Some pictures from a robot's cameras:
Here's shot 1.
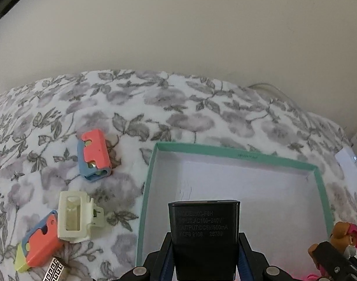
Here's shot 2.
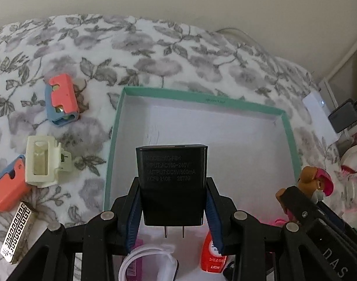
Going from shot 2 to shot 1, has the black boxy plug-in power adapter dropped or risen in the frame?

Dropped

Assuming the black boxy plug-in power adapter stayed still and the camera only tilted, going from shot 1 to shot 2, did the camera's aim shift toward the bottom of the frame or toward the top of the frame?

Toward the bottom of the frame

